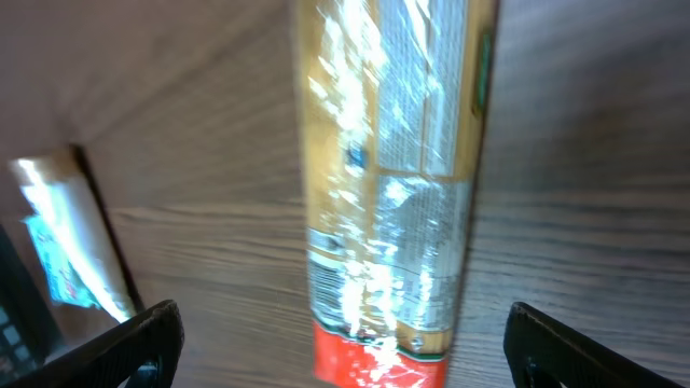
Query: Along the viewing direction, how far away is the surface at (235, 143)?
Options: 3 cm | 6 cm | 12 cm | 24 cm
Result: 24 cm
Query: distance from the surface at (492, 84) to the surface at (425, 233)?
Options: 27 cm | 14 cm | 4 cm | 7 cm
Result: 7 cm
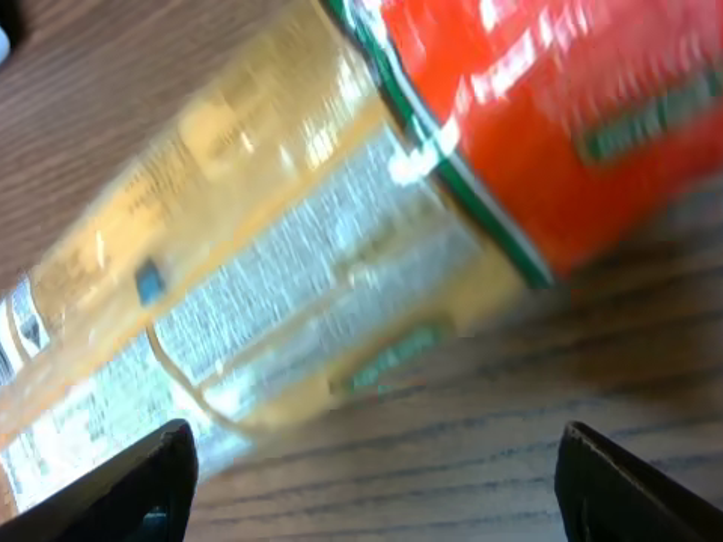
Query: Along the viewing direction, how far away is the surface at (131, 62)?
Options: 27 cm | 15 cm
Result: 15 cm
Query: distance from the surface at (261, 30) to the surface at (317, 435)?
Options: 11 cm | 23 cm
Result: 11 cm
